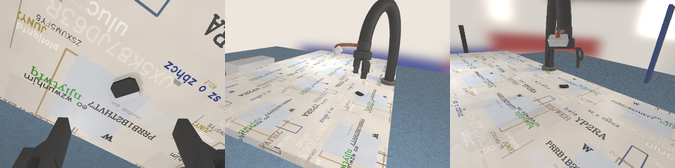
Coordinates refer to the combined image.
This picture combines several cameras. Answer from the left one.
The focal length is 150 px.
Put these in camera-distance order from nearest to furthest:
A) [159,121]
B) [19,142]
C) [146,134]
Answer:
1. [159,121]
2. [146,134]
3. [19,142]

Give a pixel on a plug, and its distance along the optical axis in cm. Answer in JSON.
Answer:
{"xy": [125, 89], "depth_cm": 21.5}

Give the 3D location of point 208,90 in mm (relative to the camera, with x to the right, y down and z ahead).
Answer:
(137, 9, 210)

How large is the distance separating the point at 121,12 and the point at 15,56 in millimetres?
165

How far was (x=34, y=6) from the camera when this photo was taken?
0.18 metres

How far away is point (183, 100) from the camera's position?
0.734ft

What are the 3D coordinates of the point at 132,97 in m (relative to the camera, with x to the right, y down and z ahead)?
(0.030, 0.021, 0.223)

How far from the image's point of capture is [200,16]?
0.16m

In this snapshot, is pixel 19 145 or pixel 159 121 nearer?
pixel 159 121

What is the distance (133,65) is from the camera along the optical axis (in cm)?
20.3

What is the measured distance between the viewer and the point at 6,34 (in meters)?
0.20

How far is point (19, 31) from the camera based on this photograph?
19.5 cm

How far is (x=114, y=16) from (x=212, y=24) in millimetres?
113

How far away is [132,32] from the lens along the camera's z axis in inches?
7.12

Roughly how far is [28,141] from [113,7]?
1890 mm

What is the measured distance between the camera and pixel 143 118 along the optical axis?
0.820 feet

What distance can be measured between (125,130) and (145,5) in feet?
0.67

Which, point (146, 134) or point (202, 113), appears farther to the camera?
point (146, 134)
